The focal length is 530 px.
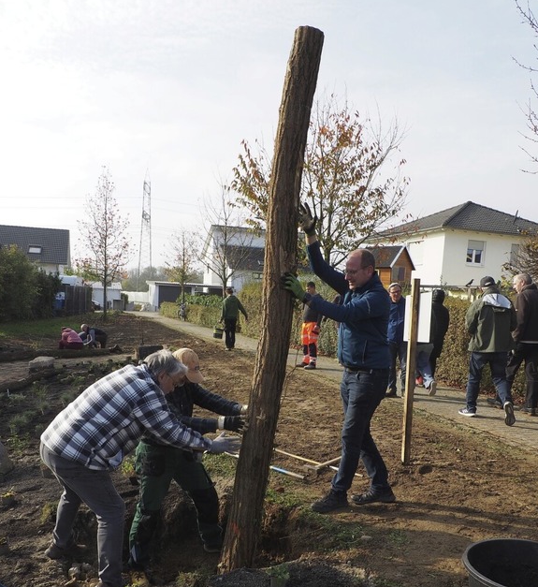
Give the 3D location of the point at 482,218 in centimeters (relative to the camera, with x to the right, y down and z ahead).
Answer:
(1287, -451, 3217)

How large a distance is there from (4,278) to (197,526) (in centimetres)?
2224

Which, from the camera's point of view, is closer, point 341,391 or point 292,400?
point 341,391

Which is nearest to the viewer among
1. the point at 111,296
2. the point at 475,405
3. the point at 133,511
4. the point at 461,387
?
the point at 133,511

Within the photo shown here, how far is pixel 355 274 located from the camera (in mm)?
4104

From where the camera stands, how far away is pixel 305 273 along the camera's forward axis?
1993 centimetres

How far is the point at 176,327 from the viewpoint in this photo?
26.3 meters

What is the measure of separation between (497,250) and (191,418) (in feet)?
102

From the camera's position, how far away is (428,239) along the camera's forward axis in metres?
32.4

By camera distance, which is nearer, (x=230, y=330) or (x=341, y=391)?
(x=341, y=391)

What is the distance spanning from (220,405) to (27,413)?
15.0 ft

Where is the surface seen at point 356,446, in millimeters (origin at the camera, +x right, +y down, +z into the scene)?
(686, 1204, 4150)

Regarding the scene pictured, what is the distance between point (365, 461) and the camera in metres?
4.44

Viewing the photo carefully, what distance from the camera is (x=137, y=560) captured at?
3.84m

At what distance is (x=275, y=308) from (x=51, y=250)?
49.6m

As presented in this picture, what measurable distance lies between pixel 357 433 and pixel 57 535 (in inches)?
95.0

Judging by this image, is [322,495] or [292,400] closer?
[322,495]

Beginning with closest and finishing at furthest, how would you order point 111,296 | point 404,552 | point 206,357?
point 404,552, point 206,357, point 111,296

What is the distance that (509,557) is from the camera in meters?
2.87

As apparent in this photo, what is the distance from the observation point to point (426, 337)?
19.3 ft

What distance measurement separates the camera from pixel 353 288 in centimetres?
421

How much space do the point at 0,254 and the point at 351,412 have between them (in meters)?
23.9

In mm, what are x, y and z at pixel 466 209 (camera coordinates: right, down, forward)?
(12070, -5140, 32609)
